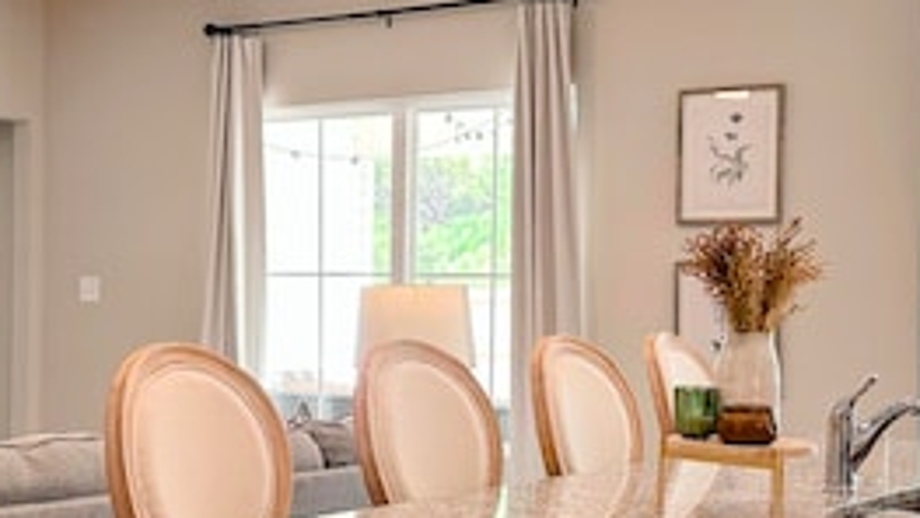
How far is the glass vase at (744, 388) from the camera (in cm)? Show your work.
Endpoints: (749, 333), (746, 445)
Physical size ≈ 19.0 cm
Apparent size = √((749 − 746)² + (445 − 333)²) = 112 px
Focal length ≈ 1610 px
Depth = focal length × physical size / apparent size = 1610 × 19.0 / 112 = 273.1 cm
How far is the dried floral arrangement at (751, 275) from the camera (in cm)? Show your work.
Endpoints: (681, 264), (822, 264)
Physical size ≈ 23.7 cm
Apparent size = 822 − 681 = 141 px
Depth = focal length × physical size / apparent size = 1610 × 23.7 / 141 = 270.6 cm
